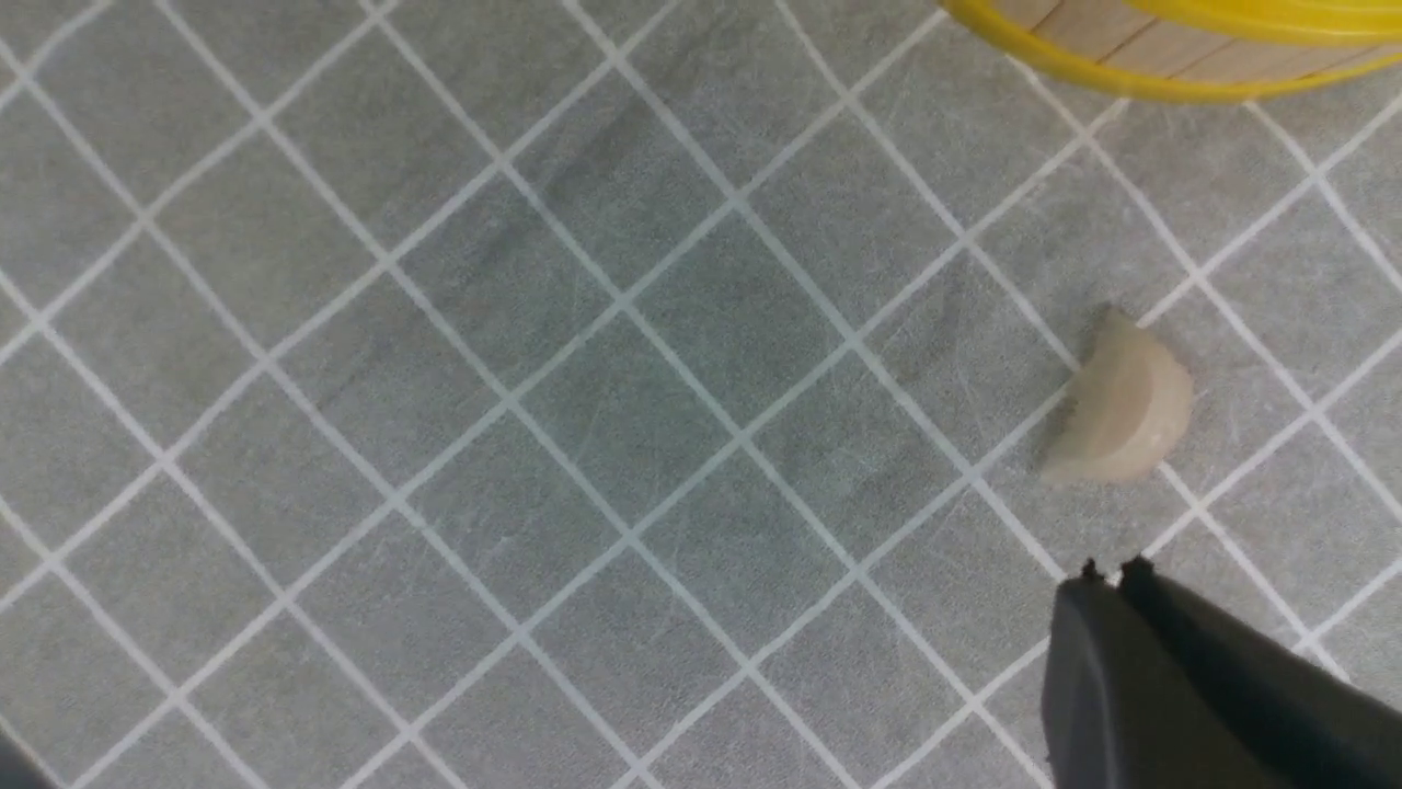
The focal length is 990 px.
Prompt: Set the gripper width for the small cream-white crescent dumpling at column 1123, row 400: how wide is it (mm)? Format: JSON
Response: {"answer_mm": 31}

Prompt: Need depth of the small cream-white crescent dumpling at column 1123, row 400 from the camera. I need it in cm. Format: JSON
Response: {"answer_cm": 25.0}

